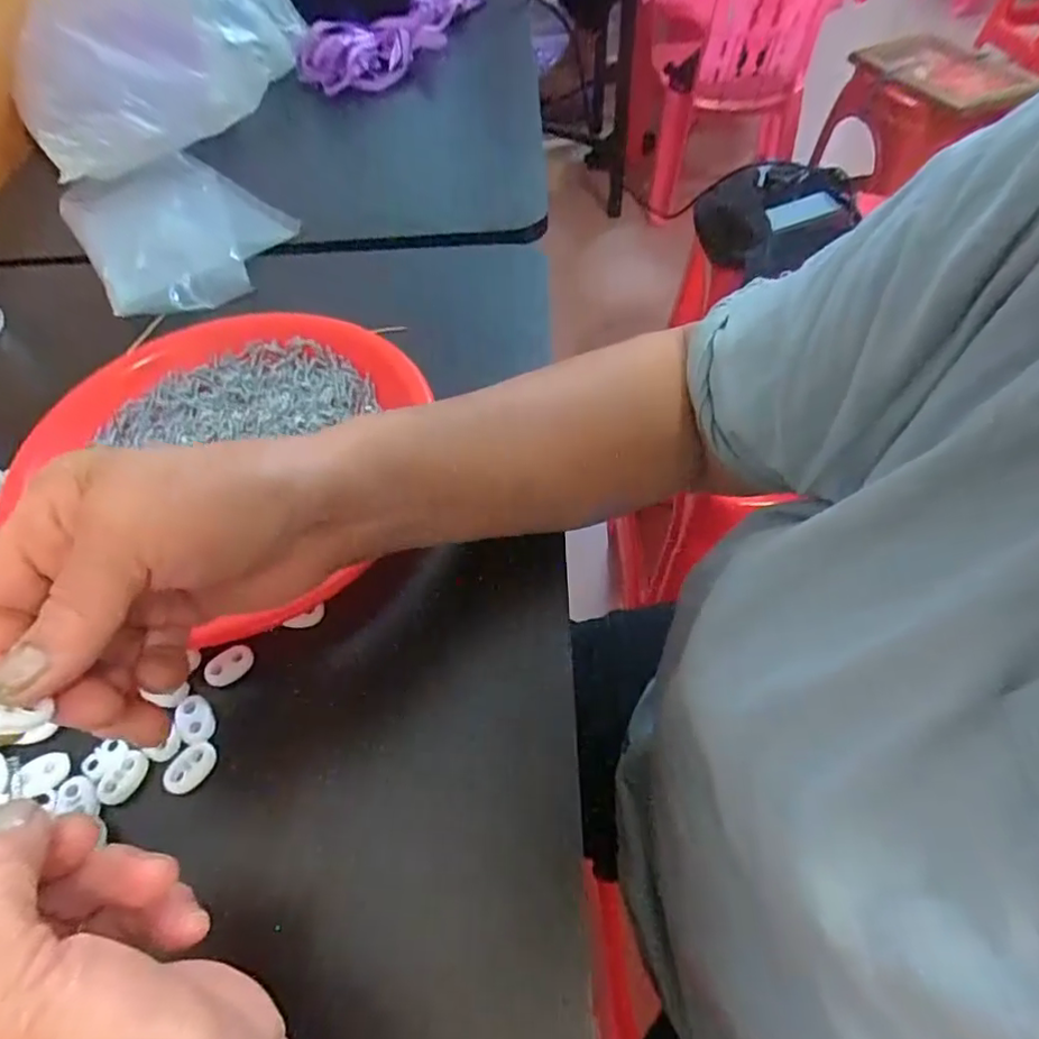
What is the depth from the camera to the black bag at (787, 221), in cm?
96.5
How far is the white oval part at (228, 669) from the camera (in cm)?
30.1
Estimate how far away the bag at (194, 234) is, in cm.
50.8
